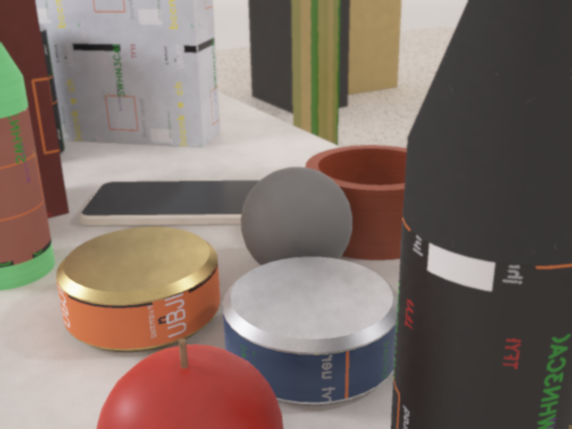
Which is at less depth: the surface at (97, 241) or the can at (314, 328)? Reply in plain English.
That would be the can at (314, 328).
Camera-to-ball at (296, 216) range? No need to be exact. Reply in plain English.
Roughly 36 cm from the viewpoint.
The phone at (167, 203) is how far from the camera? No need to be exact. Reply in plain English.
49 cm.
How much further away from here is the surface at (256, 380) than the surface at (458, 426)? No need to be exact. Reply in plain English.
3 cm farther.
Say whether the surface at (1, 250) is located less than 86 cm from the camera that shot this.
Yep.
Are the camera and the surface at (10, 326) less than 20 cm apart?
Nope.
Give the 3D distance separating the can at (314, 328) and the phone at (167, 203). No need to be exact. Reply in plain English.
Straight line: 24 cm.
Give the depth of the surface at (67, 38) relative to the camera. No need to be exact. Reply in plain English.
63 cm.
